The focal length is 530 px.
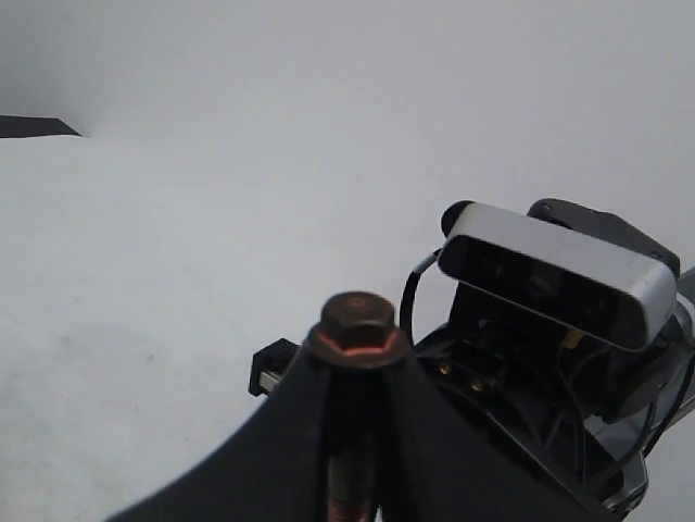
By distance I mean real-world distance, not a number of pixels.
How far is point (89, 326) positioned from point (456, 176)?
41.9cm

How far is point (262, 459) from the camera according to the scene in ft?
0.235

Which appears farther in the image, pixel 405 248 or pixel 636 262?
pixel 405 248

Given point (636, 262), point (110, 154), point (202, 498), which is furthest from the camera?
point (110, 154)

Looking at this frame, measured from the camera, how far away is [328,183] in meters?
0.686

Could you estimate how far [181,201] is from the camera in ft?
2.442

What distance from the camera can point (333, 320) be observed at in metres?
0.097

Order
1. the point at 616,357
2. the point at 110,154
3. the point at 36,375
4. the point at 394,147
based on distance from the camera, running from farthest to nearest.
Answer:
1. the point at 110,154
2. the point at 394,147
3. the point at 36,375
4. the point at 616,357

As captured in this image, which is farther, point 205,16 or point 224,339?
point 205,16

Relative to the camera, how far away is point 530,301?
18.7 cm

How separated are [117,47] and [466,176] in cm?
48.4

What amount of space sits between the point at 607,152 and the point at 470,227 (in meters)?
0.471

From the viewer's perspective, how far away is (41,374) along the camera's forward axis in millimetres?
378

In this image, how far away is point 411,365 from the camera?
0.335ft

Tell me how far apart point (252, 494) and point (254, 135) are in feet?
2.177

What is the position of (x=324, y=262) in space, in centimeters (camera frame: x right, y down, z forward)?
(-3.2, 3.3, 71.5)

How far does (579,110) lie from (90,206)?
0.549 meters

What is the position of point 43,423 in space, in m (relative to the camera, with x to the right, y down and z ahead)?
(-0.195, 0.119, 0.348)

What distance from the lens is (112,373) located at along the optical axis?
41.6cm

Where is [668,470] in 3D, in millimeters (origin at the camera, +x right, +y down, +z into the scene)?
(355, 257, 599)

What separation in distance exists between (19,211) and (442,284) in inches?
18.76

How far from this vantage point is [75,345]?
420 mm

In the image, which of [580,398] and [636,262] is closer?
[636,262]
